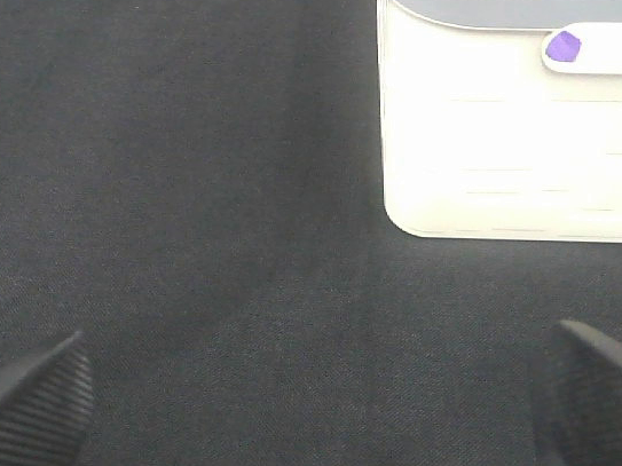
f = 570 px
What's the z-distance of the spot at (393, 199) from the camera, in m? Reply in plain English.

The camera is separated from the spot at (393, 199) by 0.41 metres.

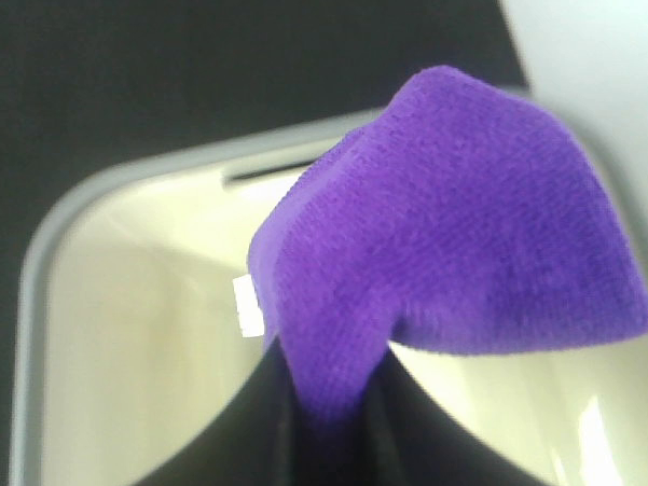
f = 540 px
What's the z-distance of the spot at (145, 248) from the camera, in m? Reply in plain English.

The camera is separated from the spot at (145, 248) by 0.30 metres.

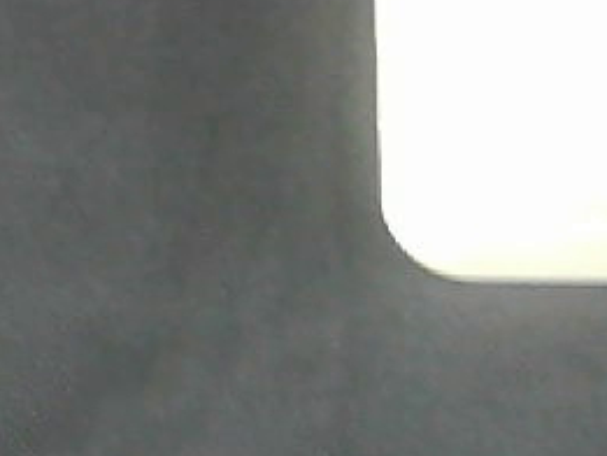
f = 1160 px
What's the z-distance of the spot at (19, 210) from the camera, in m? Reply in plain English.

The camera is separated from the spot at (19, 210) by 0.43 metres.

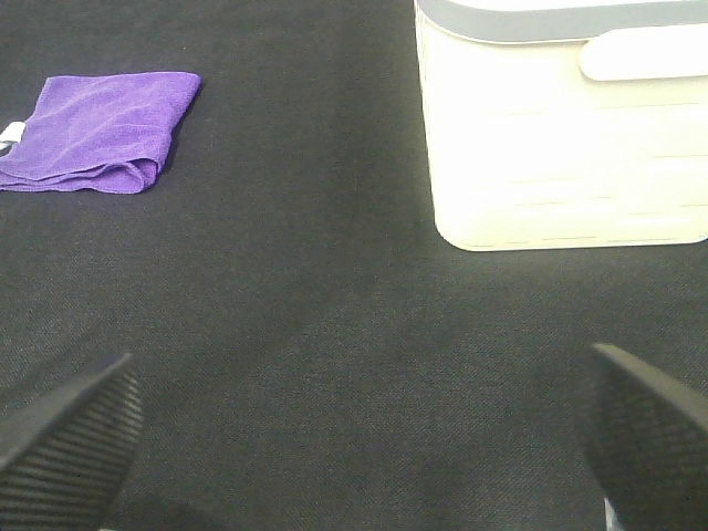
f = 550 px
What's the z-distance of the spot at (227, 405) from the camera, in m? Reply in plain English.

The camera is separated from the spot at (227, 405) by 0.36 metres.

